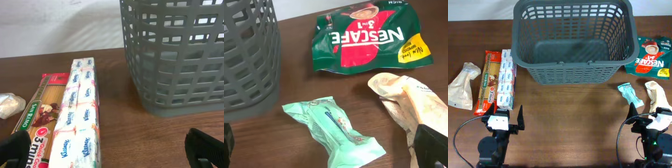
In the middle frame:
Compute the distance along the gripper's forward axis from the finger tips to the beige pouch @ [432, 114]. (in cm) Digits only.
10.3
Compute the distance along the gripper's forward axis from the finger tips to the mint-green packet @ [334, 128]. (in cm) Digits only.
9.2
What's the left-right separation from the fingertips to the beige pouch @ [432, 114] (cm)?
right: 13.0
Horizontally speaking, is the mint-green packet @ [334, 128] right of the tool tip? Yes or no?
Yes.
